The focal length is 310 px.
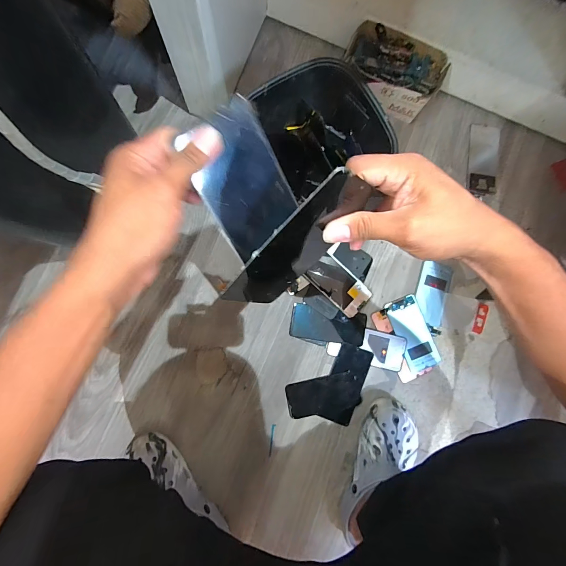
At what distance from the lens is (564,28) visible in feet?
2.159

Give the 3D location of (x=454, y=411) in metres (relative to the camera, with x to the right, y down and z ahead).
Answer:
(0.360, 0.270, 0.660)

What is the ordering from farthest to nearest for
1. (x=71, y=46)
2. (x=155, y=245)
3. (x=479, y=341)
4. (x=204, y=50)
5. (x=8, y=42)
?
(x=479, y=341), (x=204, y=50), (x=71, y=46), (x=8, y=42), (x=155, y=245)

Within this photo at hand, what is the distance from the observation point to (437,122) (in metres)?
0.713

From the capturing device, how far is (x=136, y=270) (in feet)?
0.745

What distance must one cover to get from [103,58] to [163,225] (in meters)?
0.673

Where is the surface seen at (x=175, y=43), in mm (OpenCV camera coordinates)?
(-165, -368, 484)

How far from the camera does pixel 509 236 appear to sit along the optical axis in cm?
24.6

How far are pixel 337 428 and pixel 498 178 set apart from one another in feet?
2.204

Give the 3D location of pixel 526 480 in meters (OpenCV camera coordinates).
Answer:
(0.232, 0.188, 0.299)

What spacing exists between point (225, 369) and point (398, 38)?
0.748 metres

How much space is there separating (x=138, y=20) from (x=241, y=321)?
1.635 ft

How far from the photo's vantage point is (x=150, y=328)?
2.038 feet

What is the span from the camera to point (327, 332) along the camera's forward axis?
2.129 feet

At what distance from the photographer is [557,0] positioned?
2.200 feet

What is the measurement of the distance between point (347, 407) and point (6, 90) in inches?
26.01

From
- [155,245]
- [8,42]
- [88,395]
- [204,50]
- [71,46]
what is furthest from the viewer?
[88,395]

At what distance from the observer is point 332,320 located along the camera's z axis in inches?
25.54

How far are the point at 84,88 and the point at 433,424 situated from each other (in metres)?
0.809

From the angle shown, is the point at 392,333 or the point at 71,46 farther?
the point at 392,333

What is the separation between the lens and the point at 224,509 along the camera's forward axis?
59.8 cm

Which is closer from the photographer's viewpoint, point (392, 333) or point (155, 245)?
point (155, 245)
